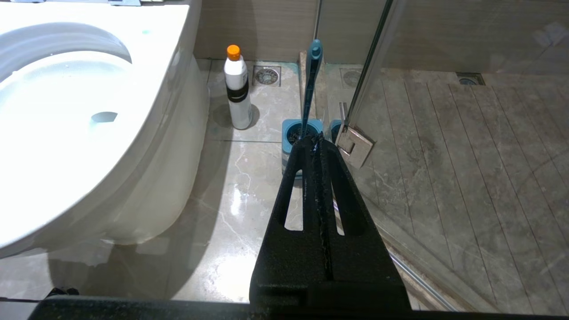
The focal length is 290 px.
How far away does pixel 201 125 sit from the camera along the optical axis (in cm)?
79.0

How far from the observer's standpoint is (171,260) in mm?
663

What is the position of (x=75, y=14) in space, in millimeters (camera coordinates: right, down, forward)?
(-372, -254, 499)

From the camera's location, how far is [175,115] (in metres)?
0.572

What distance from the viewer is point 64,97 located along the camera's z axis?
584 millimetres

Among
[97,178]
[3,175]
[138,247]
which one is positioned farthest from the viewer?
[138,247]

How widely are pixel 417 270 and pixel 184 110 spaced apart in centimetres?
64.2

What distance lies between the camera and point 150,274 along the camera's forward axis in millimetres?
647

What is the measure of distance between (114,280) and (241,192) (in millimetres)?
350

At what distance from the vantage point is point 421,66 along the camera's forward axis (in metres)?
0.331

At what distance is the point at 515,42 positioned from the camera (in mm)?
259

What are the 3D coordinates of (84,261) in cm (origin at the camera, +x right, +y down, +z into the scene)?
(-46.8, 24.0, 65.3)

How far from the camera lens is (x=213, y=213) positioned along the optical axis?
28.31 inches

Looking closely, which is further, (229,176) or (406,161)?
(229,176)

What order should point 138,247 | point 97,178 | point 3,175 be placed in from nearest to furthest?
point 97,178, point 3,175, point 138,247

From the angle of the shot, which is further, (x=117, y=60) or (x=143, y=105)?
(x=117, y=60)

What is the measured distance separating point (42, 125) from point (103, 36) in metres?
0.223

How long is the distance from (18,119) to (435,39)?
27.56 inches

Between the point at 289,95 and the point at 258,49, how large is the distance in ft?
0.612

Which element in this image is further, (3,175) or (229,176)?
(229,176)

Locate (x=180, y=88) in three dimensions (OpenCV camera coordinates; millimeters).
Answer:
(-184, -122, 496)

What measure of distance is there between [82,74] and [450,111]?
2.235ft

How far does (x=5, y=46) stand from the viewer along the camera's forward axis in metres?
0.473
